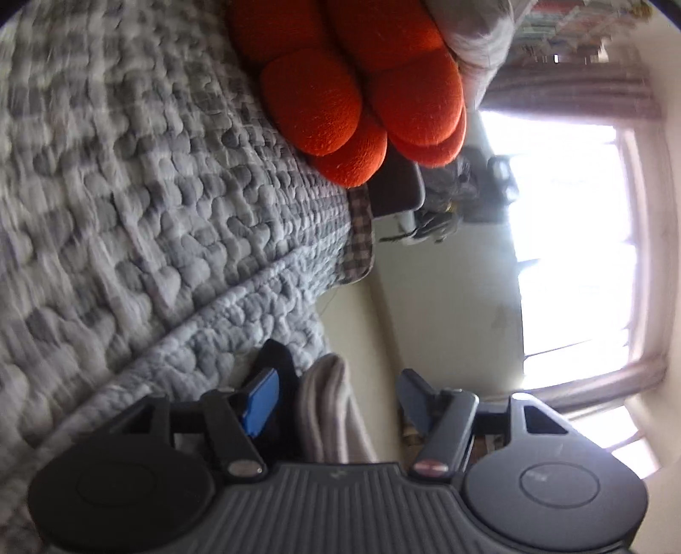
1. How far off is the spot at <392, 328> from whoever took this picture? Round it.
241cm
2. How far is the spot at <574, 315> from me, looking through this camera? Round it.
206cm
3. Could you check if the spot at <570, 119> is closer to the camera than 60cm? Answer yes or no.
no
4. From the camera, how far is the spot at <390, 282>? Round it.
228cm
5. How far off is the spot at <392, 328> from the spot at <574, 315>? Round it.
154cm
